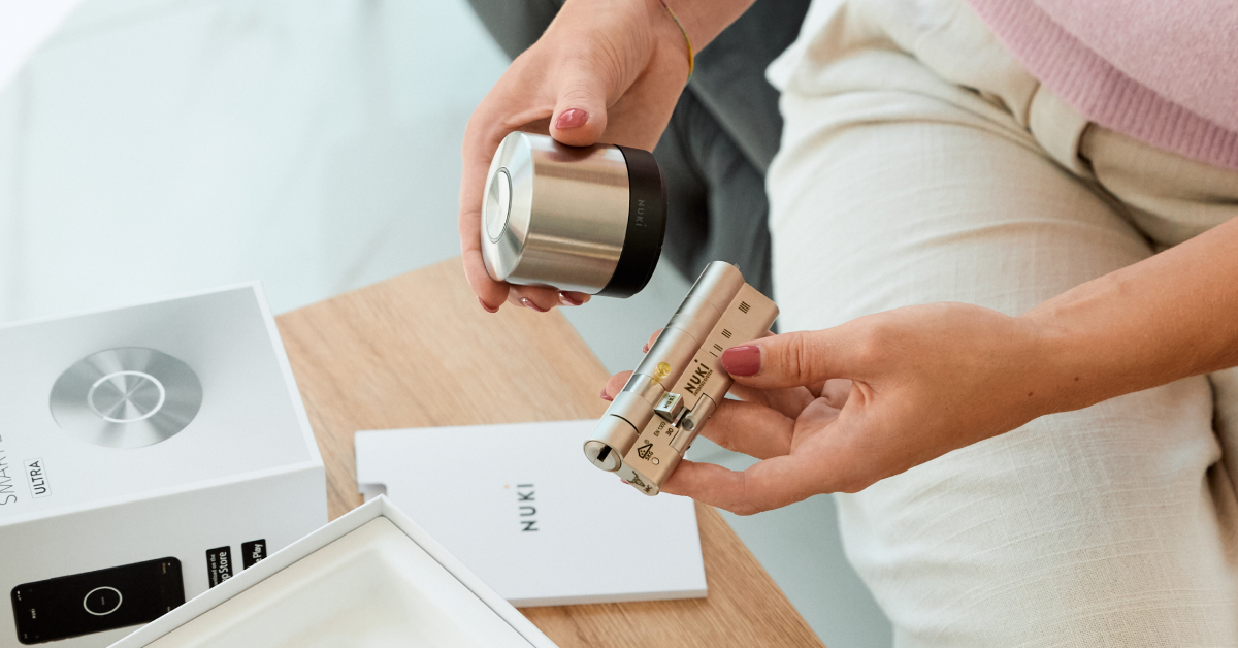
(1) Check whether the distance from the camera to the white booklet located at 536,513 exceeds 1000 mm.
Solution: nope
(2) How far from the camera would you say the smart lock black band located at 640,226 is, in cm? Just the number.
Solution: 54.2
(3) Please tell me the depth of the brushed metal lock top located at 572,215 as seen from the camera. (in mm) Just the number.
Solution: 535
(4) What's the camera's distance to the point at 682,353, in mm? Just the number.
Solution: 534
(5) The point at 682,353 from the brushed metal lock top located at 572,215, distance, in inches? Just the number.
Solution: 2.6
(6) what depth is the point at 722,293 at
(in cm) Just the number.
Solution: 54.7
